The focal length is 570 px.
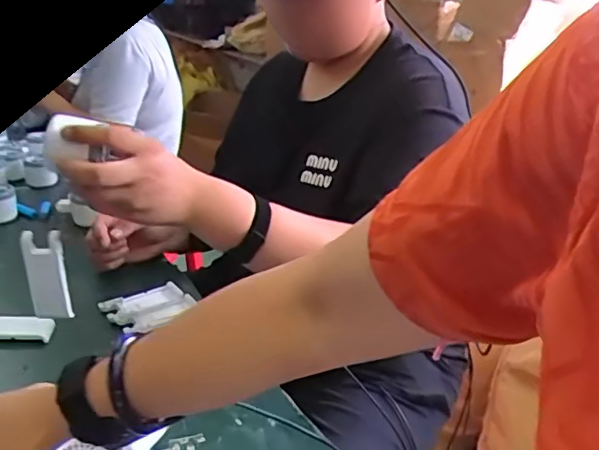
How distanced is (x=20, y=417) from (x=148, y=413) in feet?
0.30

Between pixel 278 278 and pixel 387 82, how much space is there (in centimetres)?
67.9

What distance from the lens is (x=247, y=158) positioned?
3.323 ft

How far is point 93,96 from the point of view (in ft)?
4.06

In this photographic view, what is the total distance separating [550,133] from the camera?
21.7 centimetres

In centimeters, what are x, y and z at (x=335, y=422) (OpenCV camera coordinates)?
(4.9, 27.2, 78.9)

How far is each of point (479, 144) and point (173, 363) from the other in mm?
241

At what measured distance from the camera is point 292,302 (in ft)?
1.16

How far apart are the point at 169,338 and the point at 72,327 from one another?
369 mm

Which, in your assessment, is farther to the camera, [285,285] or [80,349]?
[80,349]

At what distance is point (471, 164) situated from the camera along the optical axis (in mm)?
241

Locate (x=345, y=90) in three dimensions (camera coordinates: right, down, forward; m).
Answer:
(0.075, -0.219, 0.928)

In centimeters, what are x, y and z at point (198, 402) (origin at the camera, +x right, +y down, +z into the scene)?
(-6.9, 12.1, 38.9)

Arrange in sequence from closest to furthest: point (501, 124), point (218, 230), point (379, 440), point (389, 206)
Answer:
point (501, 124)
point (389, 206)
point (218, 230)
point (379, 440)

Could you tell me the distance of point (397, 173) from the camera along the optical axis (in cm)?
93.9

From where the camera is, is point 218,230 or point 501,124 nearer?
point 501,124

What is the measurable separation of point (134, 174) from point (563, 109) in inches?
16.74

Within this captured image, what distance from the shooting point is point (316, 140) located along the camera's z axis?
101.0 cm

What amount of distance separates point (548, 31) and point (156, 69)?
1.27 meters

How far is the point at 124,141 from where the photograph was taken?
546 millimetres

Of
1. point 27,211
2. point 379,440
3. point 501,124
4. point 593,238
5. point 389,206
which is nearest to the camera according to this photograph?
point 593,238

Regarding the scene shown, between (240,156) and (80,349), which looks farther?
(240,156)

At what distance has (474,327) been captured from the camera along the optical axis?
10.48 inches
